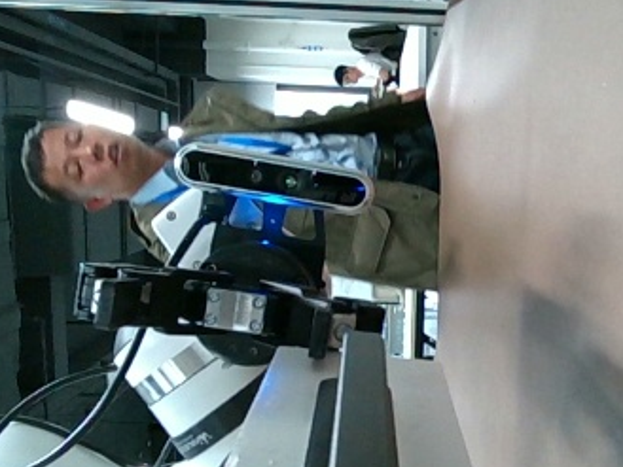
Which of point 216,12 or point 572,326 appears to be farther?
point 216,12

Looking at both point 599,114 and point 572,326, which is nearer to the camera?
point 599,114

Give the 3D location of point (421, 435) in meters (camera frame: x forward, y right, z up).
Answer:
(0.251, 0.039, -0.071)

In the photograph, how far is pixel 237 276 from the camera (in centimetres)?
40.9

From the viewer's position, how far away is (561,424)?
1.600ft

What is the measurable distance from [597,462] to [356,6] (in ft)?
3.476

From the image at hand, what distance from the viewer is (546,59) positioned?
574 millimetres

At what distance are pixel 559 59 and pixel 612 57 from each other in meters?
0.126

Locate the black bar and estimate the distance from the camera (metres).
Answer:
[360, 452], 0.162 metres

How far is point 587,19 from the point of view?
0.460m

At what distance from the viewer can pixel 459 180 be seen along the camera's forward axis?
3.751ft

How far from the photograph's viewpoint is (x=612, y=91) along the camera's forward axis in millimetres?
406

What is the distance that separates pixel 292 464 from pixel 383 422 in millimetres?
71

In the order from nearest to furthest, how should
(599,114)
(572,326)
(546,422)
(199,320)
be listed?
1. (199,320)
2. (599,114)
3. (572,326)
4. (546,422)

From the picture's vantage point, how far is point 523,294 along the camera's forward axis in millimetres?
628

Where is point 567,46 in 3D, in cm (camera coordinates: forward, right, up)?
(51.3, 18.3, 13.5)

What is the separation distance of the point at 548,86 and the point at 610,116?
171 mm

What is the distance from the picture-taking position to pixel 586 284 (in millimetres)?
444
